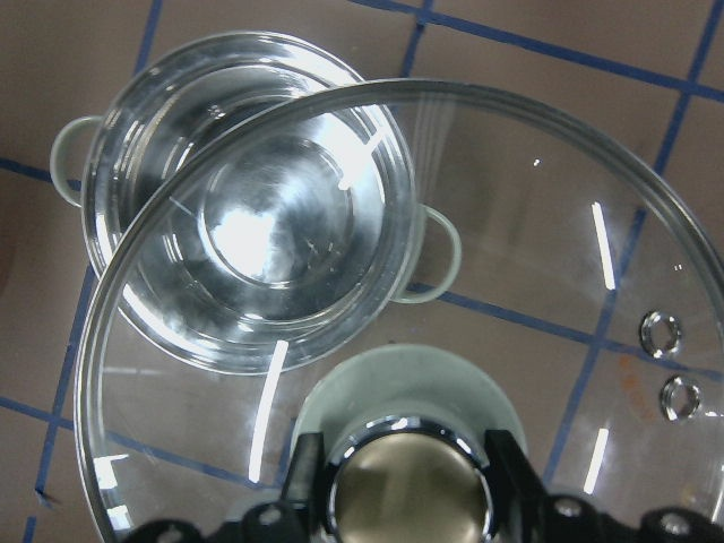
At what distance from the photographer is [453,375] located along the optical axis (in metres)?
0.159

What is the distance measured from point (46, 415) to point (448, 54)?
0.533 metres

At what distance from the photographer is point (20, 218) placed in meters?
0.524

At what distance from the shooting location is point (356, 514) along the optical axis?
132mm

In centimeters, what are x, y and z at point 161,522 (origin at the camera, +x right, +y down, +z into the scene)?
(-4.1, 5.0, 10.5)

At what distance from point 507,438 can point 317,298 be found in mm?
293

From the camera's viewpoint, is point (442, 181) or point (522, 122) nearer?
point (522, 122)

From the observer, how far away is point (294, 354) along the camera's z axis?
1.370 ft

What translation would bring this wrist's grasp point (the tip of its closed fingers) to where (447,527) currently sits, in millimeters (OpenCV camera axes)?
(9, 5, -31)

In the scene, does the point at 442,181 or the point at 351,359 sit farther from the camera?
the point at 442,181

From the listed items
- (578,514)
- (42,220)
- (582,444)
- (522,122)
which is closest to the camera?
(578,514)

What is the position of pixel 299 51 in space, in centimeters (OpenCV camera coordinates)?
(-4.5, -15.1, 36.1)

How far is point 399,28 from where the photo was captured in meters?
0.475

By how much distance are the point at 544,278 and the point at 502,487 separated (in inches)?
15.73

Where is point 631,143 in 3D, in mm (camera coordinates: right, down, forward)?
(236, -114, 464)

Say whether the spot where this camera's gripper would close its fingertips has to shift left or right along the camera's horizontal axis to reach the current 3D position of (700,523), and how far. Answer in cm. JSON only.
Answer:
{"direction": "right", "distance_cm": 5.3}

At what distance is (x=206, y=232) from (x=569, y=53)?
34.8 cm

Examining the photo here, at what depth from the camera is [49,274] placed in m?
0.526

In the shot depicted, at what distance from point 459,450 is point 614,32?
457mm

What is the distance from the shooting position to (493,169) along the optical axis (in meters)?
0.486

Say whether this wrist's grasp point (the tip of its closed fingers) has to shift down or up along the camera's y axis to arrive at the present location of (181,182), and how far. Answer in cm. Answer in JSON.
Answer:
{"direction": "up", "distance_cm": 9.0}

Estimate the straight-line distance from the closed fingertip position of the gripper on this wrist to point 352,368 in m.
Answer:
0.032

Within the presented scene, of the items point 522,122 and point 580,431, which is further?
point 580,431

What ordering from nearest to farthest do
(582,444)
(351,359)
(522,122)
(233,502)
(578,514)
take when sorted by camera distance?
(578,514) < (351,359) < (522,122) < (233,502) < (582,444)

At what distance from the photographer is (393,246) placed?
1.327ft

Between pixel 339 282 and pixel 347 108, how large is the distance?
0.782 ft

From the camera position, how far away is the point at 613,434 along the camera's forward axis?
1.557 feet
